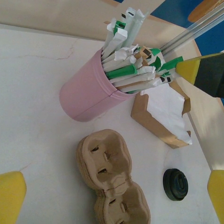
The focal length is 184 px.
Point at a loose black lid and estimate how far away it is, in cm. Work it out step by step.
Position in the image: (176, 184)
Edge pixels: (175, 168), (175, 200)
Size in pixels = 200 − 168 = 32 px
True size ≈ 8.7 cm
Depth = focal length × true size / size in pixels = 184 × 8.7 / 32 = 50.0 cm
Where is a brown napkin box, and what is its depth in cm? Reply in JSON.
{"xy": [164, 117], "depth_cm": 59.0}
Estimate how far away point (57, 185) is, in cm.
33.9
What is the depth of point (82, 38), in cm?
51.7
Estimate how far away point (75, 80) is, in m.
0.36
